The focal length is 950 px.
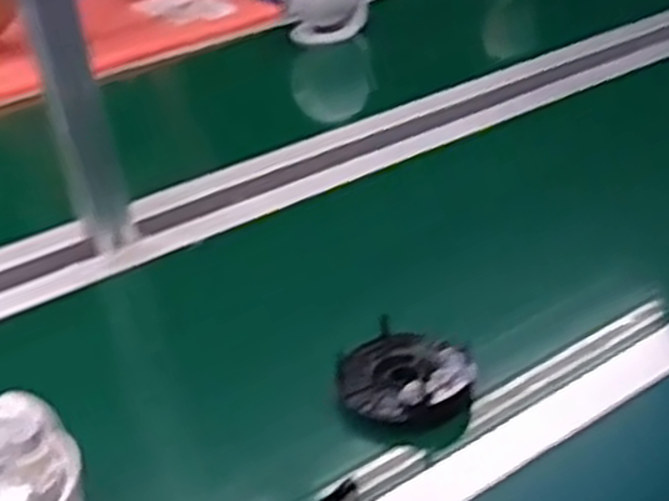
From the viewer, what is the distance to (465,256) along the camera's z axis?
85.00 inches

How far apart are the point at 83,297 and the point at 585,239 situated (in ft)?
4.351

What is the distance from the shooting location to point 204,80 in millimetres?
1704

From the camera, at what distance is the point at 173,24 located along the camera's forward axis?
1625 mm

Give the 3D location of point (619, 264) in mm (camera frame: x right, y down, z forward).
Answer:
(621, 33, 2017)

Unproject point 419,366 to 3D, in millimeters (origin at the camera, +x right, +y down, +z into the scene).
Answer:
(66, 90, 711)

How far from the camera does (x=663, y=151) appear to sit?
1964mm

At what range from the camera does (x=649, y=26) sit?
194.3 cm

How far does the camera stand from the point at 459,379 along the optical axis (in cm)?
68.5

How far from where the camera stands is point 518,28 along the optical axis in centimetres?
198.2

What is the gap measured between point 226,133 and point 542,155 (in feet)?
2.369

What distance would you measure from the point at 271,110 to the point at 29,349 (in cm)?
84.9

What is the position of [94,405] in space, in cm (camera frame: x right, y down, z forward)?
(-25.8, 17.2, 103.8)

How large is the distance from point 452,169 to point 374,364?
4.764 feet

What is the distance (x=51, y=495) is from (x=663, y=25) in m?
1.716

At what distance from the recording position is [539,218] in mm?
2093

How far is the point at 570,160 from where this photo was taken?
205.8cm
